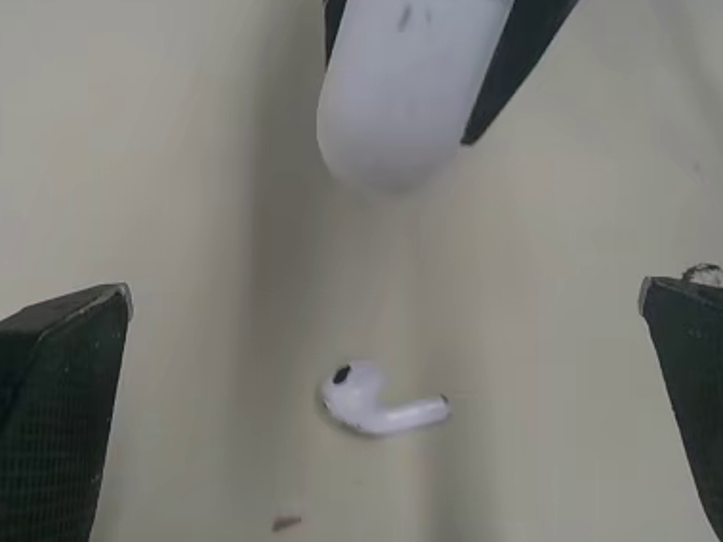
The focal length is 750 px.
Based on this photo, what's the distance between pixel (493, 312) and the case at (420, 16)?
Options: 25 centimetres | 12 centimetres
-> 12 centimetres
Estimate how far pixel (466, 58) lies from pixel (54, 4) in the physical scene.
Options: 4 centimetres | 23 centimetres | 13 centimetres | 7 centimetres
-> 23 centimetres
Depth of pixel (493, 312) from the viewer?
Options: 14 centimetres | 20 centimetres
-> 20 centimetres
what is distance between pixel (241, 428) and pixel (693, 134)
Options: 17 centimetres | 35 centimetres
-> 17 centimetres
